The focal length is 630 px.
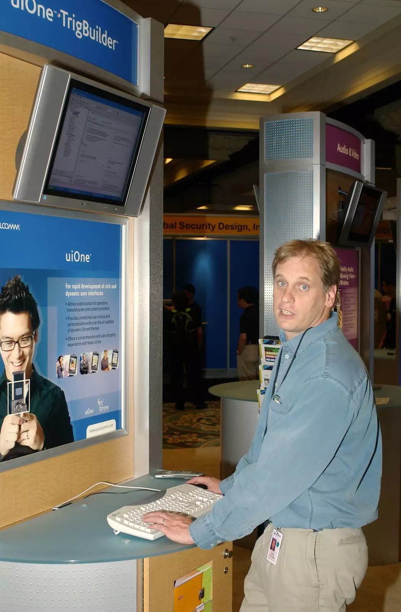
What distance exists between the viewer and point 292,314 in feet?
6.14

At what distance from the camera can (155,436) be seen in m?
2.52

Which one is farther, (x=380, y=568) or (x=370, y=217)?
(x=370, y=217)

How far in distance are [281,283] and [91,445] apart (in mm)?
932

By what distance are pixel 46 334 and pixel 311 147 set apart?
10.2 ft

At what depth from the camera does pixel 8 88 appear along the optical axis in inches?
75.7

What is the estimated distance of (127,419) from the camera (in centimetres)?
244

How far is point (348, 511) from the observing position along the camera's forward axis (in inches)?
68.6

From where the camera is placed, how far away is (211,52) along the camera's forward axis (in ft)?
23.9

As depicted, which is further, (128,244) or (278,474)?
(128,244)

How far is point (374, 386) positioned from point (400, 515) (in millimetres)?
985

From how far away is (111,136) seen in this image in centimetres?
207

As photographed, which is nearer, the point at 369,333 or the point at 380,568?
the point at 380,568

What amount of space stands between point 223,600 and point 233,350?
26.2 feet

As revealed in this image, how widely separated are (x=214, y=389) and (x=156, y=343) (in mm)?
2299

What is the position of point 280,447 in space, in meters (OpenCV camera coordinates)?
(0.21, 0.38, 1.66)

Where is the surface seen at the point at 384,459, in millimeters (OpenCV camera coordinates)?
(1197, 999, 4078)

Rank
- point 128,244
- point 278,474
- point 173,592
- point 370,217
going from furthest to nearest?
point 370,217
point 128,244
point 173,592
point 278,474

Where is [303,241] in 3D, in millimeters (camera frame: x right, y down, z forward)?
(317, -199, 1926)

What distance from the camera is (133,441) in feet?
8.20

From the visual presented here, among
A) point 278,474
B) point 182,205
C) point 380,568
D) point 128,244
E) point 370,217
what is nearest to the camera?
point 278,474

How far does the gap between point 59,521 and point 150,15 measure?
18.5 feet

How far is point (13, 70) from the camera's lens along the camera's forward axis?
6.34ft
